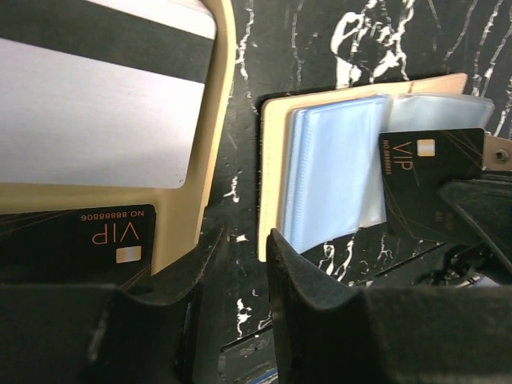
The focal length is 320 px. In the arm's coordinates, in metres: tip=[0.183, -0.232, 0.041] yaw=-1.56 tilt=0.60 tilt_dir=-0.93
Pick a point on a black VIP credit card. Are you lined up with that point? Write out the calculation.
Black VIP credit card: pixel (418, 160)
Spot straight below the gripper: (222, 207)
Gap right in the image ≈ 0.114 m
Gap up in the image ≈ 0.016 m
Image right, in the arm's axes = (cos(yaw), sin(yaw)) = (cos(-1.56), sin(-1.56)) = (0.011, -1.000)
Image up, in the arm's axes = (-sin(yaw), cos(yaw)) = (1.000, 0.011)
Move = gap right × image right + gap up × image up = 0.114 × (0.011, -1.000) + 0.016 × (1.000, 0.011) = (0.017, -0.114) m
New position = tip + move = (0.183, -0.232) + (0.017, -0.114) = (0.200, -0.346) m
Distance to move = √(0.017² + (-0.114)²) = 0.115 m
Lined up (within 0.02 m)? 0.115 ≥ 0.02, so no
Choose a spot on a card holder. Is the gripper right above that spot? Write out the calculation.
Card holder: pixel (333, 140)
Spot straight below the gripper: (222, 207)
Gap right in the image ≈ 0.061 m
Gap up in the image ≈ 0.031 m
Image right, in the arm's axes = (cos(yaw), sin(yaw)) = (cos(-1.56), sin(-1.56)) = (0.011, -1.000)
Image up, in the arm's axes = (-sin(yaw), cos(yaw)) = (1.000, 0.011)
Move = gap right × image right + gap up × image up = 0.061 × (0.011, -1.000) + 0.031 × (1.000, 0.011) = (0.032, -0.061) m
New position = tip + move = (0.183, -0.232) + (0.032, -0.061) = (0.215, -0.293) m
Distance to move = √(0.032² + (-0.061)²) = 0.069 m
Lined up (within 0.02 m)? 0.069 ≥ 0.02, so no
